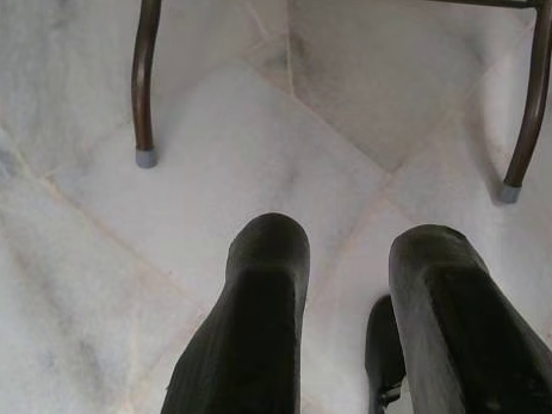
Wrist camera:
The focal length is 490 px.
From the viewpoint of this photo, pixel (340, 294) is 61.3 cm away.
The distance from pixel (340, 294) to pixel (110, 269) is 29.7 cm.
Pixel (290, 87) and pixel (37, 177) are 35.3 cm apart.
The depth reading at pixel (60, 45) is 69.0 cm.
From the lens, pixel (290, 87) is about 65.3 cm away.
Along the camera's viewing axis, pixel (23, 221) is 66.1 cm out.
